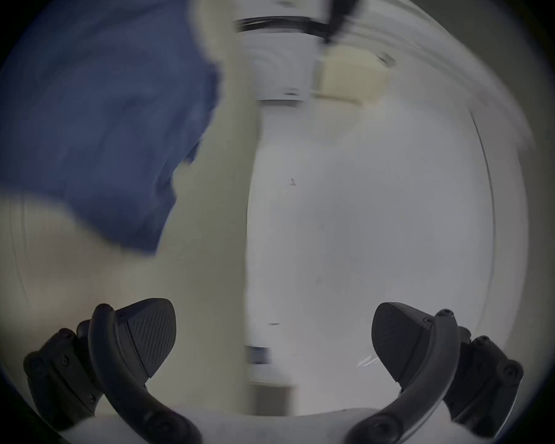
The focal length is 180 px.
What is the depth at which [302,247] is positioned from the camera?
3.629 feet

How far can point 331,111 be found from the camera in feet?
3.795

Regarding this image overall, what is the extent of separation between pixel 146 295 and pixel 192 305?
16.5 cm

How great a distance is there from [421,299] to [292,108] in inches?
71.36

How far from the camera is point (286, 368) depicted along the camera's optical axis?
105.6cm

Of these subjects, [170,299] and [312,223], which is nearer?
[170,299]

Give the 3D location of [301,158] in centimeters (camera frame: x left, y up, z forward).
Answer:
(-16.7, 43.1, 114.6)

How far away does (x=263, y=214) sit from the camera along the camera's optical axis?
113.7 cm

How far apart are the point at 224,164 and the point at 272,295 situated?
883 mm

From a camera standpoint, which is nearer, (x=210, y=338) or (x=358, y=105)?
(x=210, y=338)

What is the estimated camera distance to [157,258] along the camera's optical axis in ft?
0.875

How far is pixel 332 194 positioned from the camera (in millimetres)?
1114

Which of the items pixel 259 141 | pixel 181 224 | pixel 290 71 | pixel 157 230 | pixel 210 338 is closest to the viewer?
pixel 157 230

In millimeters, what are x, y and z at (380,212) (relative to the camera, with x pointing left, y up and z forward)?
(-708, 61, 1078)

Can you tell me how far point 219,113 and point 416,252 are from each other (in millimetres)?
1452

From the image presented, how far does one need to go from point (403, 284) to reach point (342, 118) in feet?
4.360

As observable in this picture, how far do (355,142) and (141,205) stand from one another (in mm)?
1317

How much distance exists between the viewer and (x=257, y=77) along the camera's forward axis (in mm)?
823

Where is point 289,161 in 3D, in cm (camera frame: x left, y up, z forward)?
(-7.9, 41.5, 115.1)

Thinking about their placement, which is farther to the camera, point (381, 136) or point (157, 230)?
point (381, 136)

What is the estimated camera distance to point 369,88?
91.1cm

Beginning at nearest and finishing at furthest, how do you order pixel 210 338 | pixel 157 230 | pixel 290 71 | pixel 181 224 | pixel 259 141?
pixel 157 230
pixel 181 224
pixel 210 338
pixel 290 71
pixel 259 141

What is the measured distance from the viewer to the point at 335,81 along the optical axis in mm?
924
